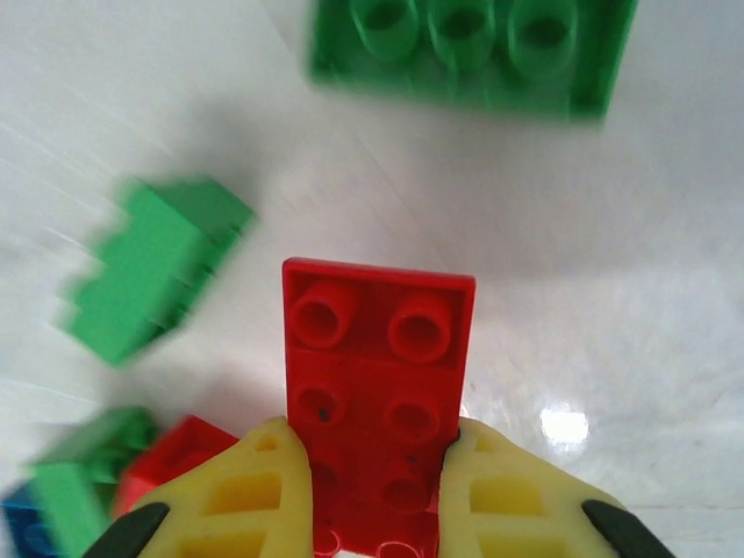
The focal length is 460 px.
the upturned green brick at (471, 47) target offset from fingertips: Right: 0.02 m; up: 0.07 m; forward: 0.04 m
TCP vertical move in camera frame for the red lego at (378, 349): Up
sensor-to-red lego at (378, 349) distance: 0.08 m
